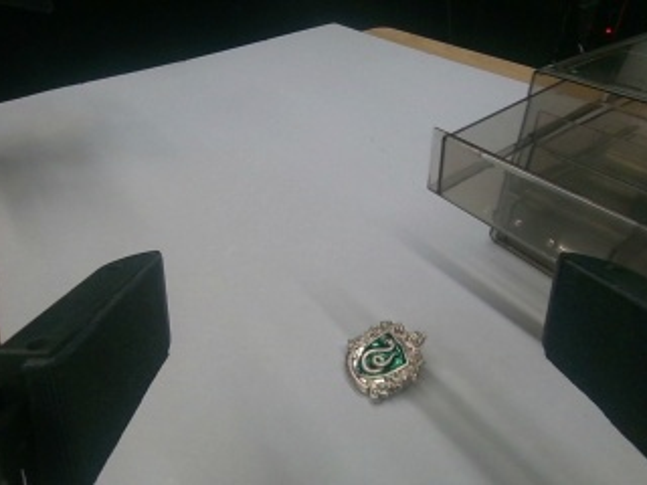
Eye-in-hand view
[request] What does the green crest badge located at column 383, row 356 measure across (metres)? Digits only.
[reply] 0.038
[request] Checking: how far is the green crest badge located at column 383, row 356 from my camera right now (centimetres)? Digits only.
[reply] 20.0
